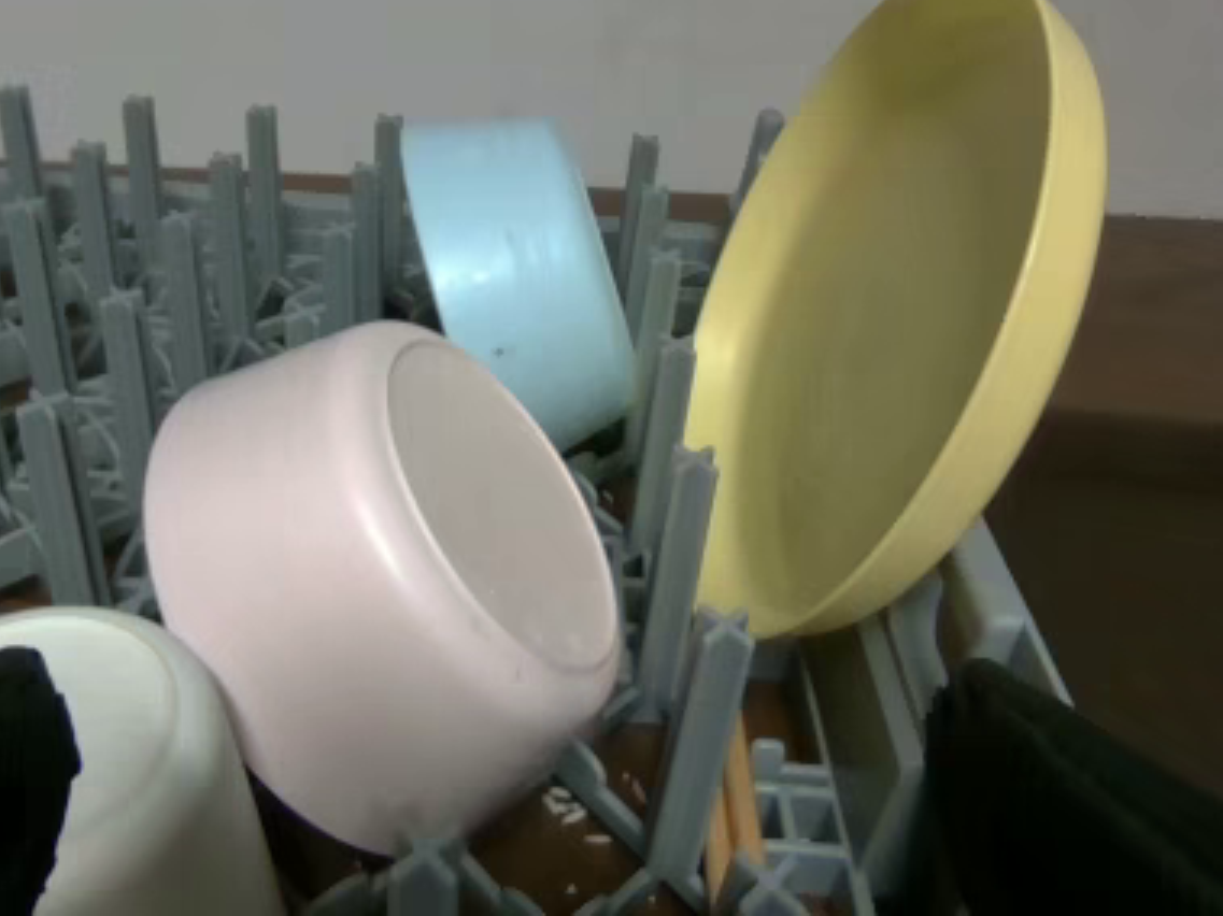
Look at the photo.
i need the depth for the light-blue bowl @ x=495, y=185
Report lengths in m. It's 0.305 m away.
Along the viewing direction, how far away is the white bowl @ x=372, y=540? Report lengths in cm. 19.0 cm, roughly.
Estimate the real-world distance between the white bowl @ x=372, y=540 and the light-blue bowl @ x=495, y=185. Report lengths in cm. The distance is about 14.2 cm.
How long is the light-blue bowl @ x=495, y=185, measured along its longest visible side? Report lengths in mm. I'd guess 102 mm.
